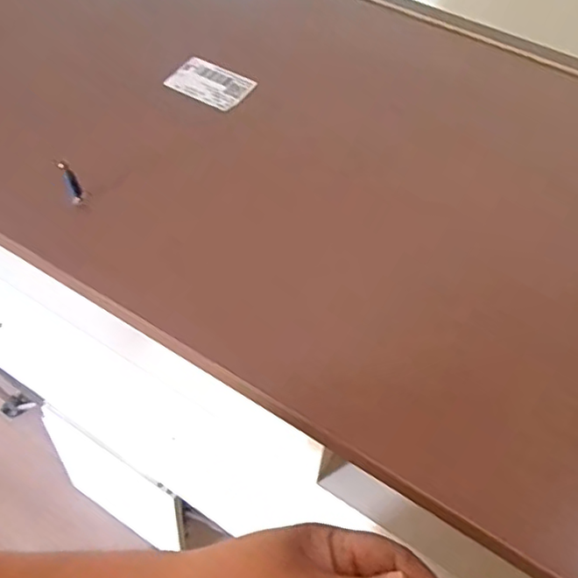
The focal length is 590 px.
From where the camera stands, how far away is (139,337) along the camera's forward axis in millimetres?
1564

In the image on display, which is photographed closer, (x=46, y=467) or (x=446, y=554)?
(x=446, y=554)

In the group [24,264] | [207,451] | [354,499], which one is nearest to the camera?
[354,499]

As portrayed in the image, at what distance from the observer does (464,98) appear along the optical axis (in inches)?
19.96

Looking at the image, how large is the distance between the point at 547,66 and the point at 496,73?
4.2 cm

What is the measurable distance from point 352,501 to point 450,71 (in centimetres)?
45.1

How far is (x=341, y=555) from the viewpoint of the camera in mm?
303

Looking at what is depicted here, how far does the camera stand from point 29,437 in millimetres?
1746

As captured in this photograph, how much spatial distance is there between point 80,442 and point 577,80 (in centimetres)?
126.4

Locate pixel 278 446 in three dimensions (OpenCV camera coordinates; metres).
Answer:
(-0.032, 0.458, 1.706)

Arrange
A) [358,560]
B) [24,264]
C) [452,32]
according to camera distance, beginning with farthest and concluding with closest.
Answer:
1. [24,264]
2. [452,32]
3. [358,560]

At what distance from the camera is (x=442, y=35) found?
486mm

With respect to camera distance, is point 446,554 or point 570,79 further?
point 446,554

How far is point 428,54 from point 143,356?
1.263m

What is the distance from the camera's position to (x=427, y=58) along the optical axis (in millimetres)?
490

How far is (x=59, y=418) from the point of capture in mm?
1237

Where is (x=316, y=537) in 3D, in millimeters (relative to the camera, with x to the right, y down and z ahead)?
(15, 134, 315)

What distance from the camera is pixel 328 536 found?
12.42 inches

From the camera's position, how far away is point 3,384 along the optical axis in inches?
60.22

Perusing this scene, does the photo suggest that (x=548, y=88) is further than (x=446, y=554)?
No

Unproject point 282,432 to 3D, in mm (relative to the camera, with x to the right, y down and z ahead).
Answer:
(-19, 417, 1704)

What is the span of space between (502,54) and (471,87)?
3.5 centimetres

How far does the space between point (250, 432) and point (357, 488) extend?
1088 mm
